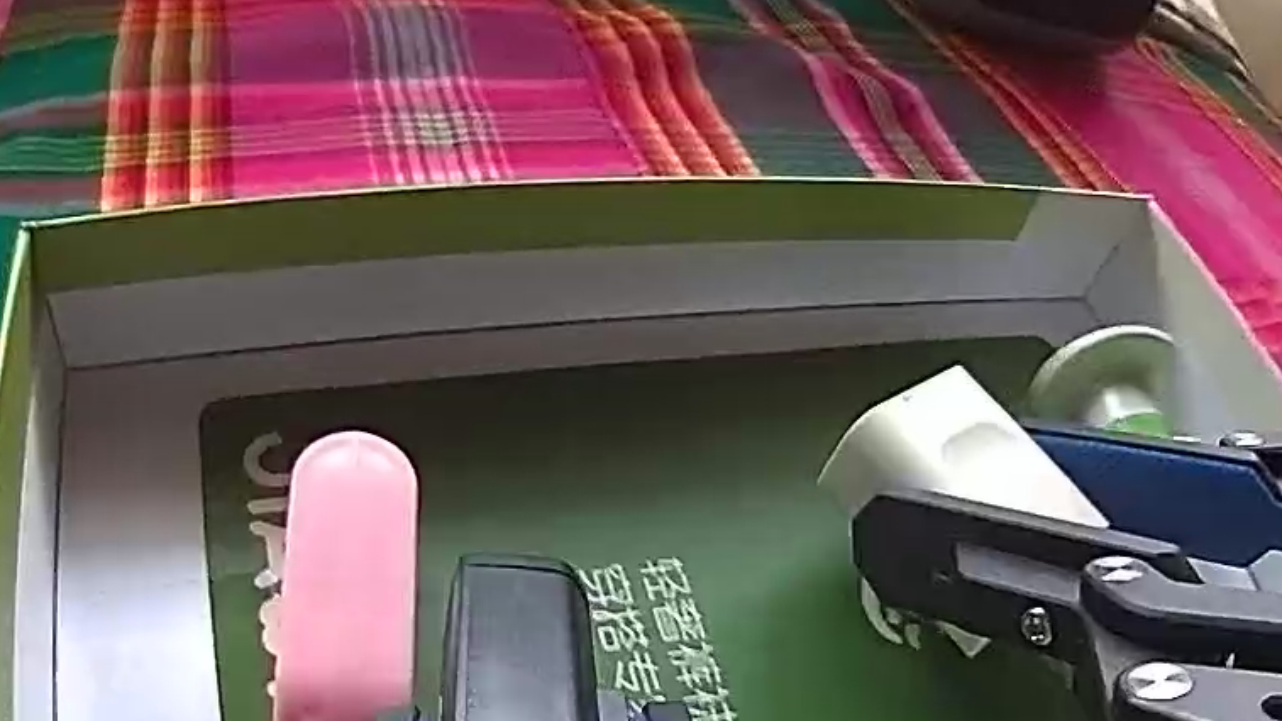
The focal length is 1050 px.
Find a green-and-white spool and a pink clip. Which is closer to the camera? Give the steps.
Green-and-white spool: pixel (1108, 369), depth ≈ 17.8 cm
Pink clip: pixel (346, 572), depth ≈ 13.5 cm
Depths: 13.5 < 17.8
Answer: pink clip
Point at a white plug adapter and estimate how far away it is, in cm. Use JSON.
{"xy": [939, 445], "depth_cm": 15.7}
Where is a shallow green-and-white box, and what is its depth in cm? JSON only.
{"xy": [49, 505], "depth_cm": 15.6}
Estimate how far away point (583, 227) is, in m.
0.183
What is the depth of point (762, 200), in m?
0.189
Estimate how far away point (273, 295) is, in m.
0.179
